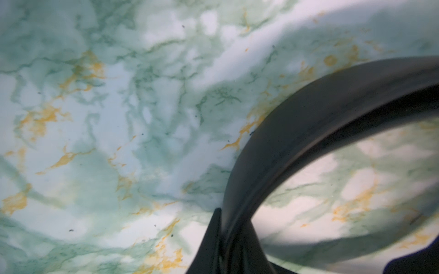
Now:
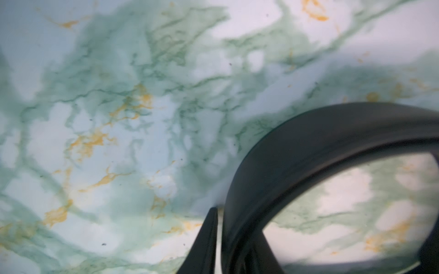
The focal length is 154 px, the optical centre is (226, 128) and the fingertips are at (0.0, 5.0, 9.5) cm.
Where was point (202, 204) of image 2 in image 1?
[169, 181]
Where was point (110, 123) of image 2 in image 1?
[61, 97]
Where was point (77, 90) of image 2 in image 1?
[19, 60]
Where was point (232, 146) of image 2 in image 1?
[193, 118]
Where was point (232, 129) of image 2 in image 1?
[192, 99]
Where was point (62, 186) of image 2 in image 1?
[18, 169]
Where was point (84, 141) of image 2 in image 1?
[35, 117]
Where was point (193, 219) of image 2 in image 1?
[162, 198]
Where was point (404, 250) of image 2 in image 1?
[369, 218]
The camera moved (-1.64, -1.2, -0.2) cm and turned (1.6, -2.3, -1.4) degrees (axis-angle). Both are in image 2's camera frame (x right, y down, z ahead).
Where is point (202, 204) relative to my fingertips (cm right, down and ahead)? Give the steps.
Same point in image 1: (169, 181)
Lens distortion: small
Without the rotation = (169, 181) rotated by (-1.6, 2.3, 1.4) degrees = (174, 184)
Disparity in x = 174 − 202 = -28 px
Pixels from centre = 174 − 226 = -52 px
Depth = (focal length × move right − pixels from centre × move ahead) ÷ disparity = (154 × (-1.64) − (-52) × (-0.2)) ÷ (-28) = (-252.56 − 10.4) ÷ (-28) = -262.96 ÷ (-28) = 9.4 cm
Right of the camera ≈ -1.5 cm
Down from the camera ≈ 4.3 cm
Offset = (right, down, depth) − fingertips = (-1.5, 4.3, 9.4) − (0.0, 5.0, 9.5) = (-1.5, -0.7, -0.1) cm
If I closed now, would that point be between the fingertips? yes
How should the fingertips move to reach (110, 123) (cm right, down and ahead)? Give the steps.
Same point in image 1: (61, 97)
Lens distortion: small
Without the rotation = (61, 97) rotated by (-1.6, 2.3, 1.4) degrees = (75, 99)
Disparity in x = 75 − 110 = -35 px
Pixels from centre = 75 − 226 = -151 px
Depth = (focal length × move right − pixels from centre × move ahead) ÷ disparity = (154 × (-1.64) − (-151) × (-0.2)) ÷ (-35) = (-252.56 − 30.2) ÷ (-35) = -282.76 ÷ (-35) = 8.1 cm
Right of the camera = (x − centre x) × depth ÷ focal length = (110 − 226) × 8.1 ÷ 154 = -6.1 cm
Down from the camera = (y − centre y) × depth ÷ focal length = (123 − 128) × 8.1 ÷ 154 = -0.3 cm
Offset = (right, down, depth) − fingertips = (-6.1, -0.3, 8.1) − (0.0, 5.0, 9.5) = (-6.1, -5.3, -1.4) cm
If I closed now, would that point be between the fingertips? no
